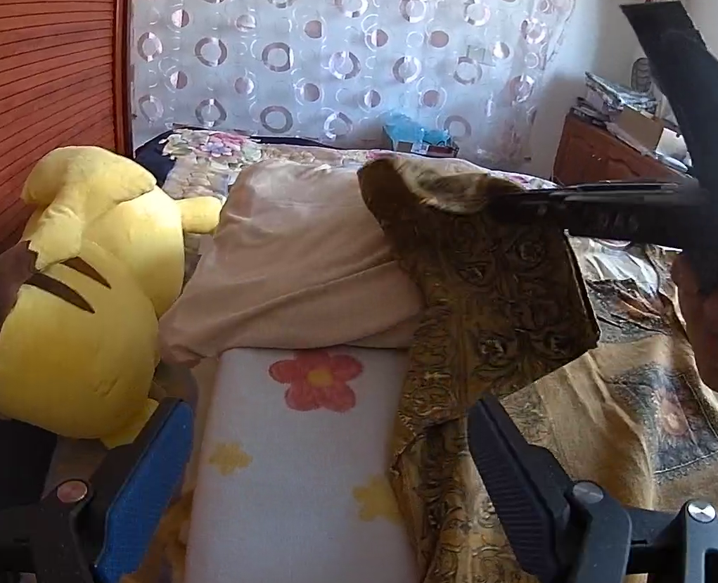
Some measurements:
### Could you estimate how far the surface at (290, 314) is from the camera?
In this image, the depth of the surface at (290, 314) is roughly 26.1 cm.

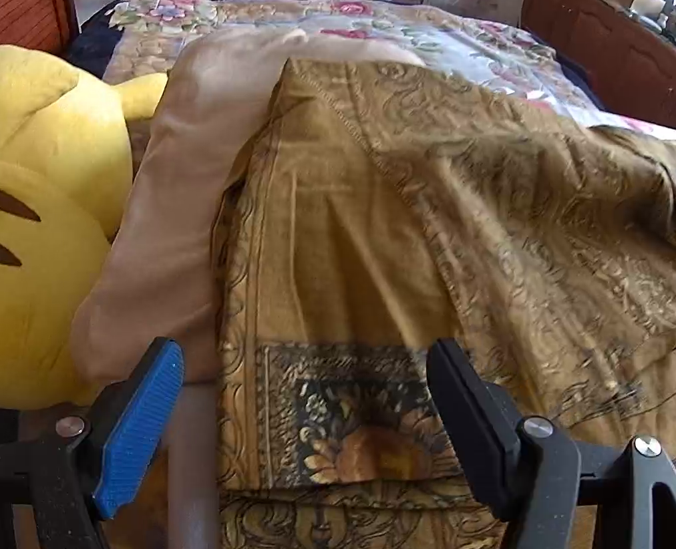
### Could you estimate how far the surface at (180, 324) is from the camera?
In this image, the depth of the surface at (180, 324) is roughly 14.7 cm.

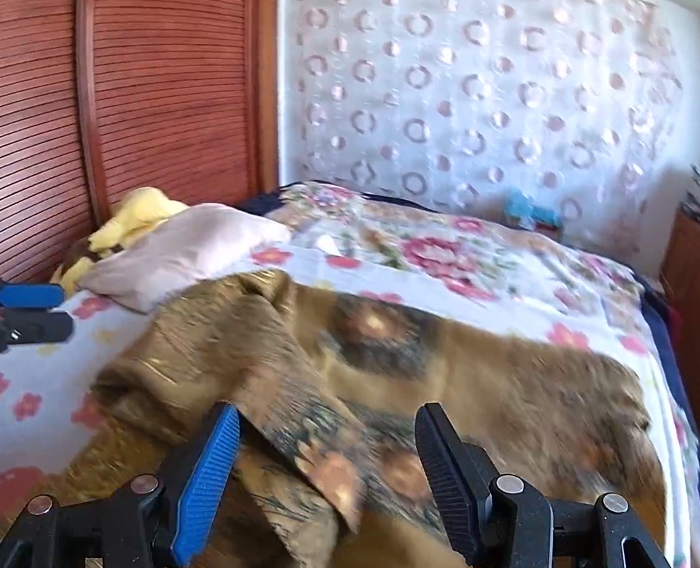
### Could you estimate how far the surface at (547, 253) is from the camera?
In this image, the depth of the surface at (547, 253) is roughly 123.1 cm.

